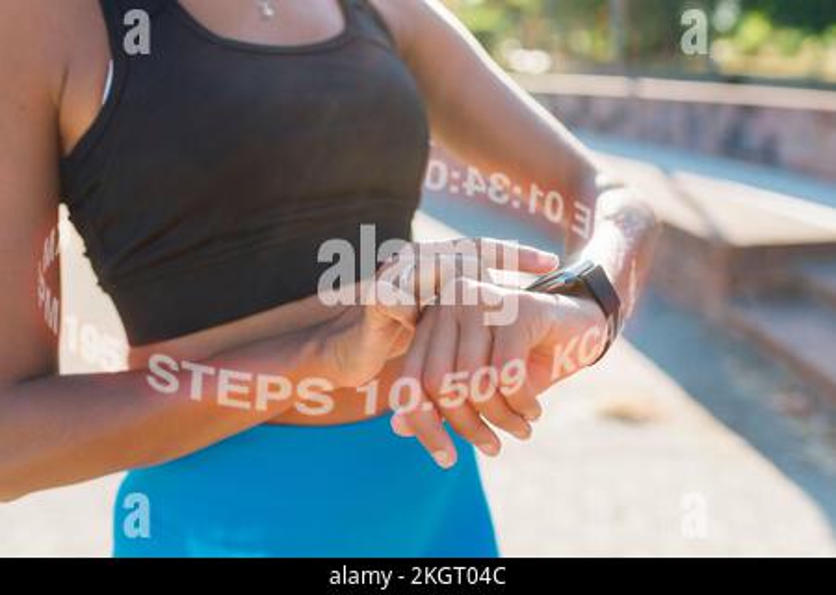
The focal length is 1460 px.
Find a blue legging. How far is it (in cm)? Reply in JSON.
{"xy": [307, 499], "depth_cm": 117.8}
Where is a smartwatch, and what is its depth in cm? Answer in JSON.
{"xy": [589, 289], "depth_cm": 103.7}
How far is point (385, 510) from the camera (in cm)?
120.9
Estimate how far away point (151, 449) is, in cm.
108.1
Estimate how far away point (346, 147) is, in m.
1.188
